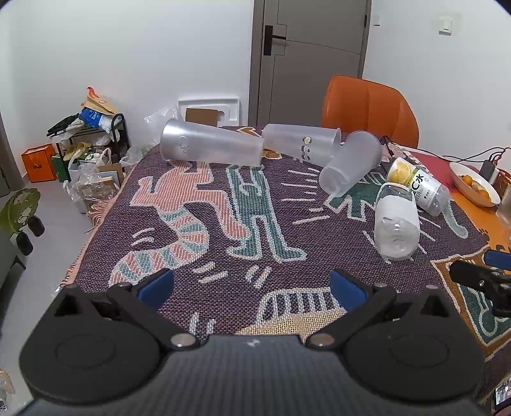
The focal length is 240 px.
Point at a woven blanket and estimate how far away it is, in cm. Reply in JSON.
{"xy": [251, 243], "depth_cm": 28.6}
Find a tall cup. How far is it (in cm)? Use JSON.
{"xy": [185, 140], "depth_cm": 38.6}
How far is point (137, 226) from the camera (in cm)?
29.2
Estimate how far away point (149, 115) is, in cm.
156.5
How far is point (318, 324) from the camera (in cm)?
20.7
